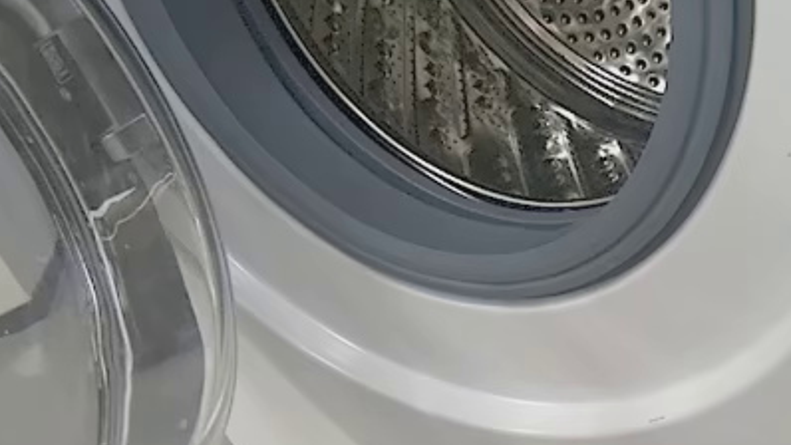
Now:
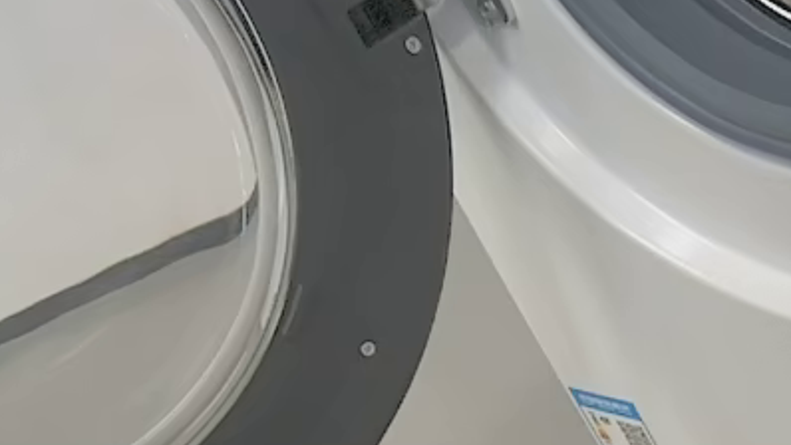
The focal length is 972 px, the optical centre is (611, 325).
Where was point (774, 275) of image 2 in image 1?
[441, 384]
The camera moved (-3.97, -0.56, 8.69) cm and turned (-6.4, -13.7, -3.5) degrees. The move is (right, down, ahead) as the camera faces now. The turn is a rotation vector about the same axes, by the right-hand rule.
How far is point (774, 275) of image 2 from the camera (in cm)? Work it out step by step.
Match in image 1: (441, 384)
Lens distortion: small
Corrected for the turn = (441, 384) rotated by (6.4, 13.7, 3.5) degrees = (675, 272)
Parallax in x = 675 − 774 = -99 px
Pixels from centre = 675 − 611 = 64 px
Depth = (focal length × move right − pixels from centre × move ahead) ÷ parallax = (972 × (-3.97) − 64 × 8.69) ÷ (-99) = (-3858.84 − 556.16) ÷ (-99) = -4415 ÷ (-99) = 44.6 cm
